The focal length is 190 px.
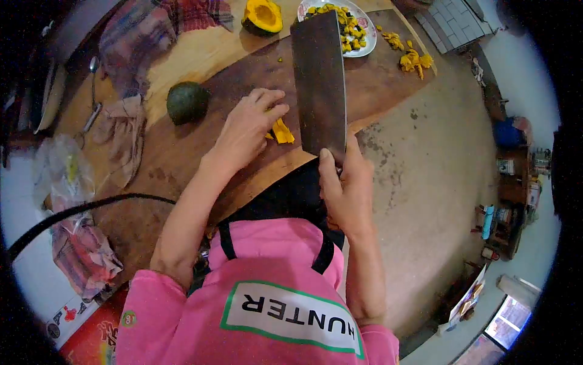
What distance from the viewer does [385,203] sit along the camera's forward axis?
3.504ft

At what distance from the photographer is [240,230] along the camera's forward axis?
0.367 meters

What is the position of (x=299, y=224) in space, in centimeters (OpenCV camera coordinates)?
(3.7, 10.6, 38.4)

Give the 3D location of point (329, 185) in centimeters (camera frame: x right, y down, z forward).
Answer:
(5.7, 1.3, 21.8)

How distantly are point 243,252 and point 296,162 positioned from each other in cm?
20.8

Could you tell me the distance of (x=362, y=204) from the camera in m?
0.204

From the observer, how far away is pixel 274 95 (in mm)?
280

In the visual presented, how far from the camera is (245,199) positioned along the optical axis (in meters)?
0.379

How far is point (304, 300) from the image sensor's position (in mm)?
207

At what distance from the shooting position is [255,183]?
0.377m

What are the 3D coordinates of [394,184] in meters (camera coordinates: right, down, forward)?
(0.730, 0.069, 1.054)

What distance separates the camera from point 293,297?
8.12 inches

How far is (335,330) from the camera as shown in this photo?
6.75 inches
